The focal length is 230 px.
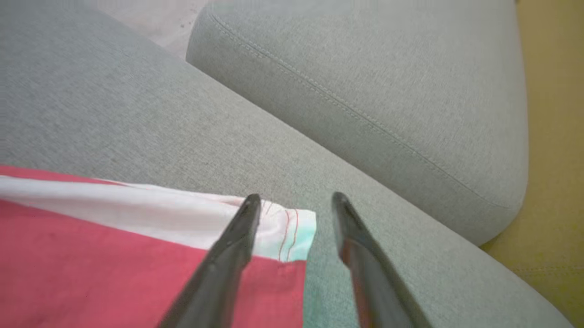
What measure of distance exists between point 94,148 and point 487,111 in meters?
0.451

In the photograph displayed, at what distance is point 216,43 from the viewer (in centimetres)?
28.9

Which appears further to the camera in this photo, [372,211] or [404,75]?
[404,75]

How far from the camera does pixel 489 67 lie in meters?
0.371

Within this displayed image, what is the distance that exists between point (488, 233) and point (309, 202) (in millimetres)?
321

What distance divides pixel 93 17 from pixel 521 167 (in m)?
0.550

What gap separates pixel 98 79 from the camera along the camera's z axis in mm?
160

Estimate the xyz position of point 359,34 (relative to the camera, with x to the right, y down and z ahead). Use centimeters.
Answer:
(9.0, -19.8, 29.7)

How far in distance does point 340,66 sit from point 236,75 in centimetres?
13.5

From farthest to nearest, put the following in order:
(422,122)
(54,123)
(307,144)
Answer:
(422,122) > (307,144) > (54,123)

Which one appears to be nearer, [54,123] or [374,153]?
[54,123]

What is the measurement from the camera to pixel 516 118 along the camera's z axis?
0.353 meters

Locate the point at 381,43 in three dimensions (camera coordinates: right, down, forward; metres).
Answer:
(0.120, -0.189, 0.300)

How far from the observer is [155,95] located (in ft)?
0.563

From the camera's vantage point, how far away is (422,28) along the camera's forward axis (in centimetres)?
33.7

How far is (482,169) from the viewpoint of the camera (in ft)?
0.937

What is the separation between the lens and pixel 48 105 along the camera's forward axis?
13.9cm

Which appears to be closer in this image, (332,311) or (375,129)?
(332,311)

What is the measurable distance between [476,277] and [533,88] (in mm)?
517

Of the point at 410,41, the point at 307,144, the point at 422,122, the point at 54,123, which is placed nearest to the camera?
the point at 54,123

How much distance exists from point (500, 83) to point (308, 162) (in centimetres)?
41.4

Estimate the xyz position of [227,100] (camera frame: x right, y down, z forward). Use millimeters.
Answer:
(-57, -73, 200)

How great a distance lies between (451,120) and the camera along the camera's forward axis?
288 mm
